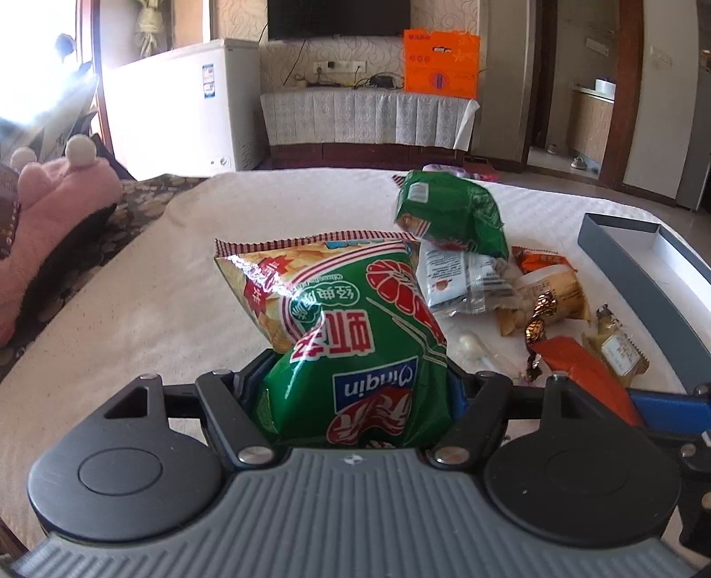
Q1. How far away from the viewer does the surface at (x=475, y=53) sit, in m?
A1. 1.369 m

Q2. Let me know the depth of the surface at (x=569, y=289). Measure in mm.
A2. 221 mm

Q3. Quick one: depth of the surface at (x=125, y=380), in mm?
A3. 193 mm

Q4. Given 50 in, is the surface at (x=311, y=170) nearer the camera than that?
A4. yes

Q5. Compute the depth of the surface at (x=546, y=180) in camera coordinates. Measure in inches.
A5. 81.0 in

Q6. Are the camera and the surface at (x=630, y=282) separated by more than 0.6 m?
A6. no

